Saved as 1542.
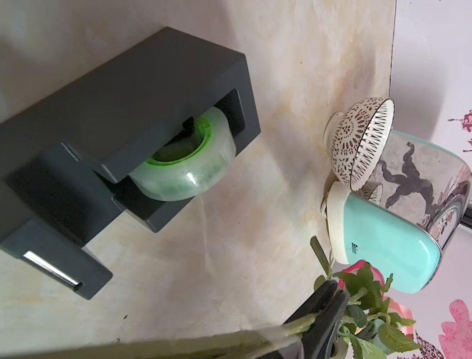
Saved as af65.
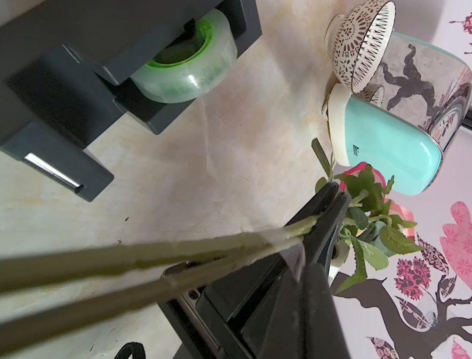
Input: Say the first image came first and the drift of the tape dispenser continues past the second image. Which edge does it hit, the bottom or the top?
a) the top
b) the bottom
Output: a
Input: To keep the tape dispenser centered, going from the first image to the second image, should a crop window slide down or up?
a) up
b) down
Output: a
